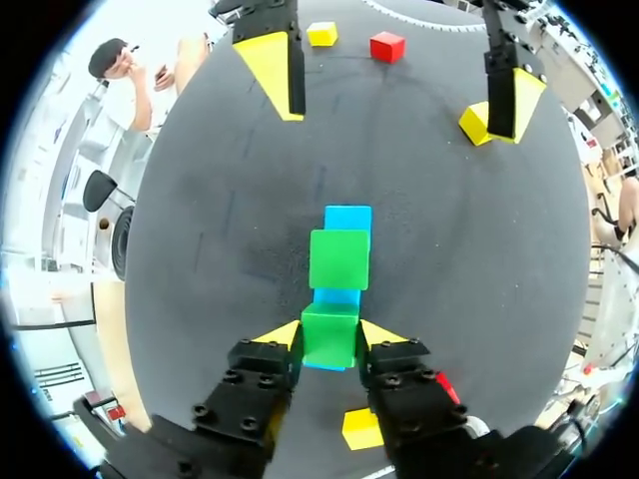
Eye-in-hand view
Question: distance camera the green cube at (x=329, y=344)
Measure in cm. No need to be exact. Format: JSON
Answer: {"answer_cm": 11}

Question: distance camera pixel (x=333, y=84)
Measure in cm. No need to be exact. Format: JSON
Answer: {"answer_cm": 18}

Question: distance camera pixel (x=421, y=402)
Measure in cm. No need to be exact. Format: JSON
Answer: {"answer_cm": 5}

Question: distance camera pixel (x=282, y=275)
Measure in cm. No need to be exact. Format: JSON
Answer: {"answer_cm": 17}

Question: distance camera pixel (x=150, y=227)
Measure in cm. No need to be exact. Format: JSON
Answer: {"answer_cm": 21}

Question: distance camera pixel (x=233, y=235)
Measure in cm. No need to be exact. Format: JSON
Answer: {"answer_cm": 18}

